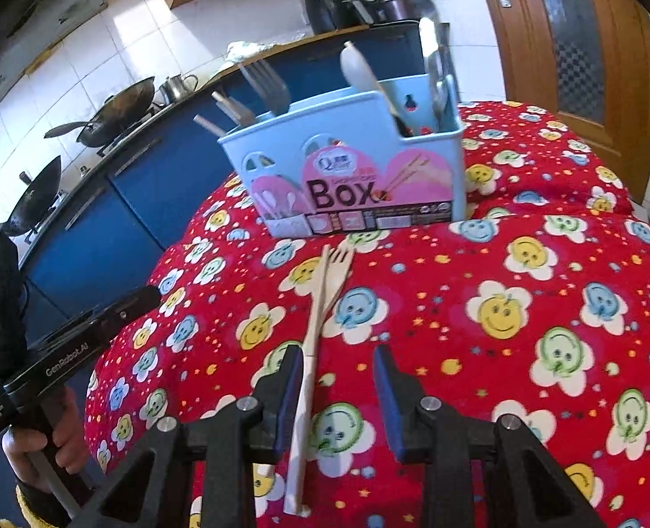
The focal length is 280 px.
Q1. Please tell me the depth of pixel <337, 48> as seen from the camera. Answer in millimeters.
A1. 727

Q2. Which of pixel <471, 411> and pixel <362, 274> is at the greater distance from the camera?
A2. pixel <362, 274>

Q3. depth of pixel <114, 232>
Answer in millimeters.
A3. 569

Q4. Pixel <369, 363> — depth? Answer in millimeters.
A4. 139

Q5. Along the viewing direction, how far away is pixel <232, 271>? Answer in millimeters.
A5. 250

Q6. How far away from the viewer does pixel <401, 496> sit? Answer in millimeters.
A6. 83

